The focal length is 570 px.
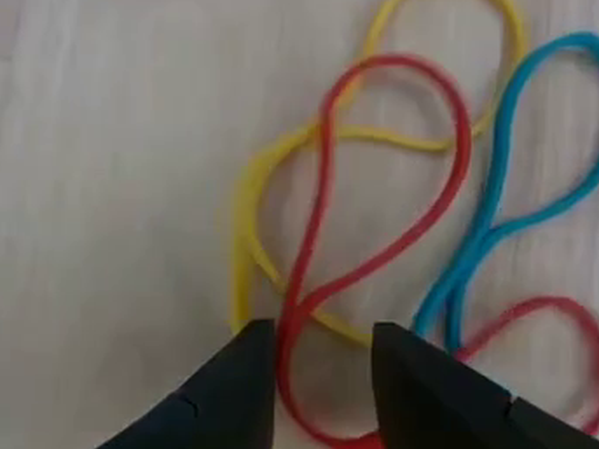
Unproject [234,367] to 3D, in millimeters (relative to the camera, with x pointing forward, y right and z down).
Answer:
(81, -10, 21)

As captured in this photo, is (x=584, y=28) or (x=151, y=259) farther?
(x=584, y=28)

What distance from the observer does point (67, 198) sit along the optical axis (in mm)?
98

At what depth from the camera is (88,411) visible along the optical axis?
0.098 metres

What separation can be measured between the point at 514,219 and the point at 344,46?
0.049 meters

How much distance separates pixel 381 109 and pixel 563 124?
0.040 meters

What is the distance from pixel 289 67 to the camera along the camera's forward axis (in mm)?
109

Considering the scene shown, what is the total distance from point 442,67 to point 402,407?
67 millimetres

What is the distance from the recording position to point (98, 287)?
0.099 metres

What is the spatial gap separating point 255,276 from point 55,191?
0.130 ft

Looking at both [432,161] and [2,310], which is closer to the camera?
[2,310]

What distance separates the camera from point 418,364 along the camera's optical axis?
3.38 inches

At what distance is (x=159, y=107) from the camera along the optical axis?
0.103 m

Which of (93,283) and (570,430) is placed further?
(93,283)

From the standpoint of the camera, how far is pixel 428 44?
0.116 metres

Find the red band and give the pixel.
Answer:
(287,346)

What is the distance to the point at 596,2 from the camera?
126 millimetres

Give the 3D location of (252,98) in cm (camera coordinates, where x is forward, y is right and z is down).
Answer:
(10.7, -0.9, -2.3)
